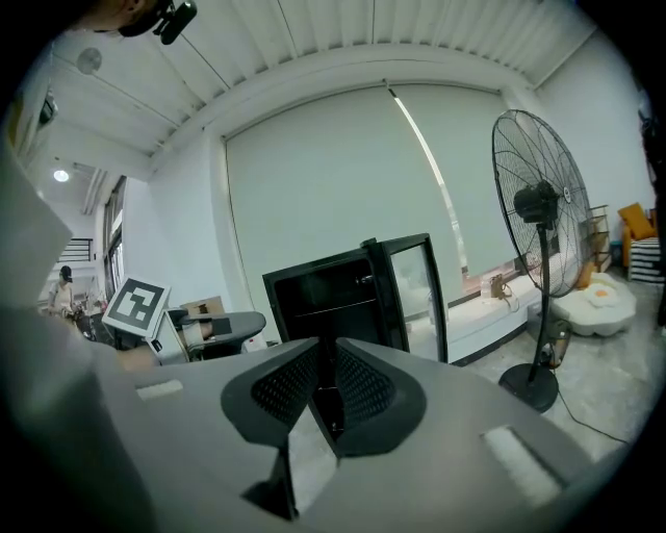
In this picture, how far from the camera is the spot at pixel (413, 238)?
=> 47.7 cm
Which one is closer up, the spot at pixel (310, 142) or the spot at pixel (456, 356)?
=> the spot at pixel (456, 356)
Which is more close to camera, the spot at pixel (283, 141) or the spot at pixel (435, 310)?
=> the spot at pixel (435, 310)
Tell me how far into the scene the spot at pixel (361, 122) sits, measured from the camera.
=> 95.9 cm
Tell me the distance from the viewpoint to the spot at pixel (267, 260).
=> 110.8 cm
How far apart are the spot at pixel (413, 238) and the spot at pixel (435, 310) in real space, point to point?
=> 33.2 cm
